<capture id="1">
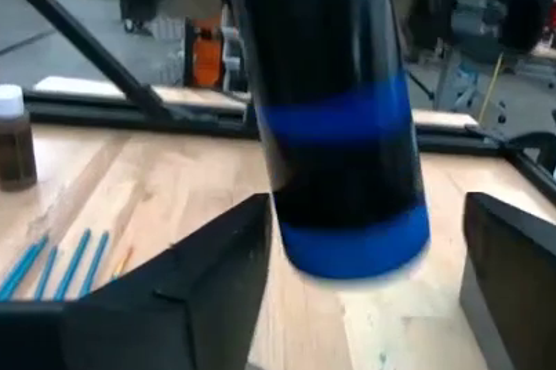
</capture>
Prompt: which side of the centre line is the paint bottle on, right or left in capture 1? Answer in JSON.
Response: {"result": "left"}

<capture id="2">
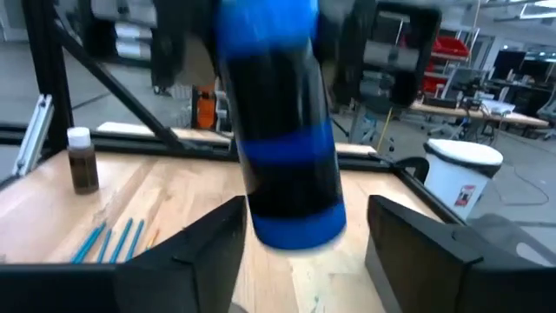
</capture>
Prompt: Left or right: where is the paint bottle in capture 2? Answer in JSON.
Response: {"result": "left"}

